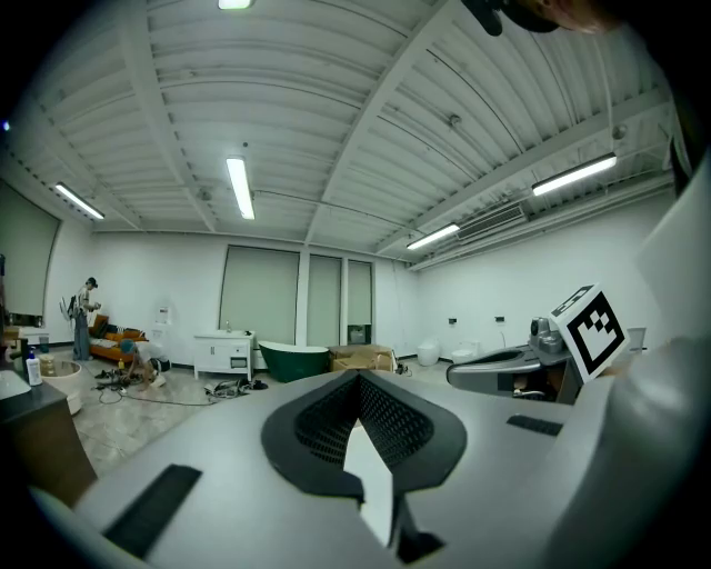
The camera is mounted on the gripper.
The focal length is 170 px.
In this picture, how far from the camera is the point at (437, 253), in m? A rough figure will do. Tell me briefly.

Its depth is about 3.9 m.

How far off is the point at (320, 256) from whoever took this picture, in m? A rough figure will do. Tell me briefly.

The depth is 3.8 m.

Let me know the depth of the point at (280, 360). Measure in m. A rough figure will do. Tell me briefly.

About 2.5 m.

From where this photo was taken, how far away is the point at (436, 378), in m? A rough figure will do. Tell me briefly.

It's about 2.8 m away.

